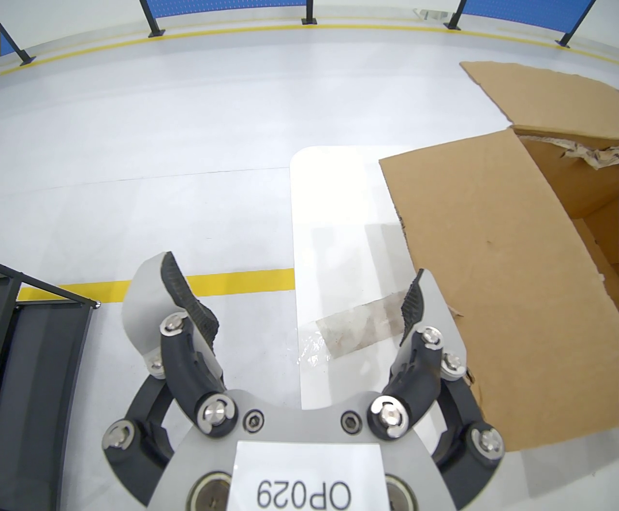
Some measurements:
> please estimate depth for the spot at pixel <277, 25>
202.2 cm.
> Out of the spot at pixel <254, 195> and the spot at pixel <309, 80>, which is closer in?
The spot at pixel <254, 195>.
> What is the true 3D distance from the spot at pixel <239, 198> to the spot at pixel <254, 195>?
7.4 cm.
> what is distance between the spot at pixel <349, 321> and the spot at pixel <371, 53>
226.9 cm.
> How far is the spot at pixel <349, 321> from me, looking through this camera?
63.4 cm.
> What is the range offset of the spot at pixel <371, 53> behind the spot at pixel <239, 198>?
64.9 cm.
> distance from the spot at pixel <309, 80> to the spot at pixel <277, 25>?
101.0 cm.
